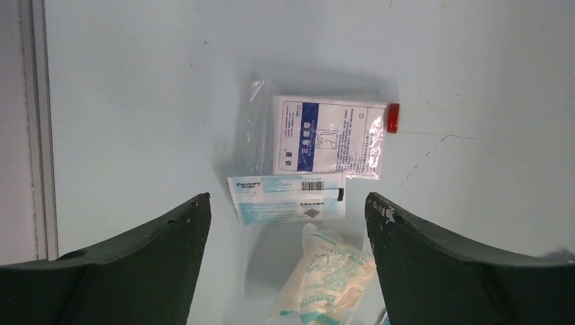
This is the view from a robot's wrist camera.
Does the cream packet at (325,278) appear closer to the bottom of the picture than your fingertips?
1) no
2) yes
2
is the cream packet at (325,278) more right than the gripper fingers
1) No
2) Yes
2
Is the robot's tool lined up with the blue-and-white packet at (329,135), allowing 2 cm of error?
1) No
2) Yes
1
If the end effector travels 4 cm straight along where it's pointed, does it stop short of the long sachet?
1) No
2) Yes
2
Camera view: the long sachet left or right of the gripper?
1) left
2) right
1
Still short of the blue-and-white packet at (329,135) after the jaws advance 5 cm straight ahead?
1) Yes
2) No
1
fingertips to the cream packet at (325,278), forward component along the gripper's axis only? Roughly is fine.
1 cm.
